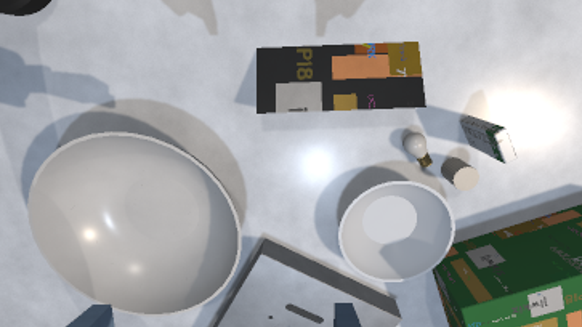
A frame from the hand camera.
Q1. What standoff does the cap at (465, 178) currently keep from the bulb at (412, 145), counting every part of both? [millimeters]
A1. 16

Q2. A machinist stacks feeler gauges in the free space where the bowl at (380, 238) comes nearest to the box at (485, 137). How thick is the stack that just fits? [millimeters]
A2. 53

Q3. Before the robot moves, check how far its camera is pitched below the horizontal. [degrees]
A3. 71

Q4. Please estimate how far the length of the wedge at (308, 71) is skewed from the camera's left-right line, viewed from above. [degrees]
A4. 4

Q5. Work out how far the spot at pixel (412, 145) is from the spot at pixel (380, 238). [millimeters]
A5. 112

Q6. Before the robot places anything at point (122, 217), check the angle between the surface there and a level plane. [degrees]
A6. 7

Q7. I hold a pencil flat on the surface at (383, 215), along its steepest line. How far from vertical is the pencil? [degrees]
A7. 90

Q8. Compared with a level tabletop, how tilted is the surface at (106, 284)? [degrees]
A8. 60

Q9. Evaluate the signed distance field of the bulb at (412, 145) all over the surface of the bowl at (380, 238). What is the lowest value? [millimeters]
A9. 18

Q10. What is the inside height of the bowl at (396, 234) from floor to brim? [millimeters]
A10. 28

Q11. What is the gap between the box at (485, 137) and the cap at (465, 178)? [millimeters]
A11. 16

